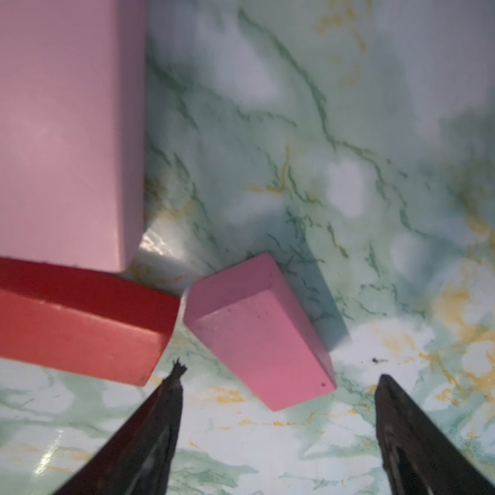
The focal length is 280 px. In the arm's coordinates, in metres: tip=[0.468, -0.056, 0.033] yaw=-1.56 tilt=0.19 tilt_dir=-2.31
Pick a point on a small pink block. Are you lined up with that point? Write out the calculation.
Small pink block: pixel (259, 329)
Going straight down, the gripper lands at: (273, 381)
Gap right in the picture ≈ -0.005 m
Gap up in the picture ≈ 0.027 m
Picture right, in the arm's axes = (cos(yaw), sin(yaw)) = (cos(-1.56), sin(-1.56)) = (0.011, -1.000)
Picture up, in the arm's axes = (-sin(yaw), cos(yaw)) = (1.000, 0.011)
Move = gap right · picture right + gap up · picture up = -0.005 · (0.011, -1.000) + 0.027 · (1.000, 0.011) = (0.027, 0.005) m
Goal = tip + move = (0.468, -0.056) + (0.027, 0.005) = (0.495, -0.051) m
Distance to move = √(0.027² + 0.005²) = 0.027 m
Lined up (within 0.02 m)? 0.027 ≥ 0.02, so no
